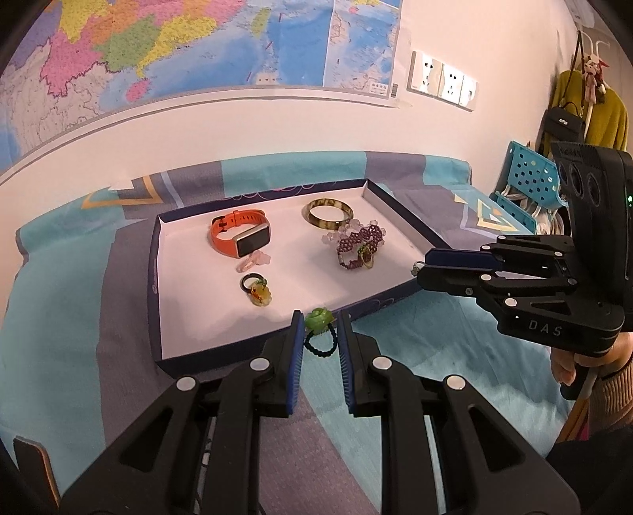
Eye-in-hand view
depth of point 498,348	0.185 metres
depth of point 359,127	0.390 metres
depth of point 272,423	0.133 metres
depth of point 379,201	0.338 metres
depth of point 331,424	0.137 metres
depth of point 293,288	0.221 metres
